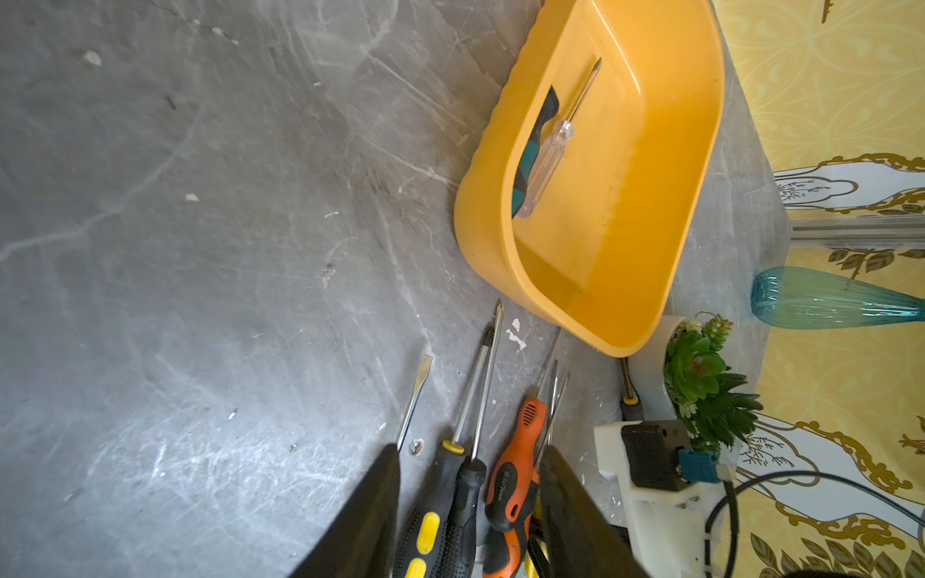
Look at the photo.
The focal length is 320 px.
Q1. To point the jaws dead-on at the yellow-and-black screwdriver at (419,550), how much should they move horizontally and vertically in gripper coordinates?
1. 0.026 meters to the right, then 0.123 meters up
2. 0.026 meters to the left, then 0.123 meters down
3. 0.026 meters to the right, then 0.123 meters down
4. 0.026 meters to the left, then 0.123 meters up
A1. 2. 0.026 meters to the left, then 0.123 meters down

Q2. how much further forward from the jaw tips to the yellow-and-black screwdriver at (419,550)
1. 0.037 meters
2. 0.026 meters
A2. 1. 0.037 meters

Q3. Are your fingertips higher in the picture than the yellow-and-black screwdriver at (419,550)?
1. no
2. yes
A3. 2. yes

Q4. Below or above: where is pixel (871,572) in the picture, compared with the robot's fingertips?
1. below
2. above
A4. 1. below

